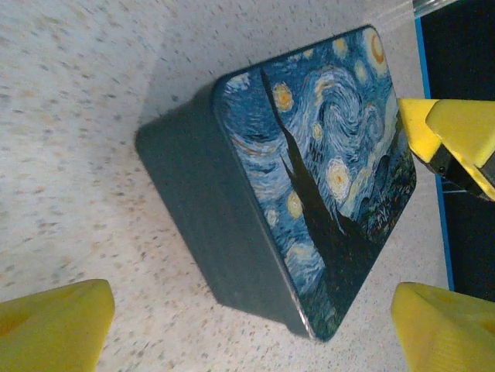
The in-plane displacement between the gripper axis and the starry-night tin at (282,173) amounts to 0.013 m to the right and 0.019 m up.
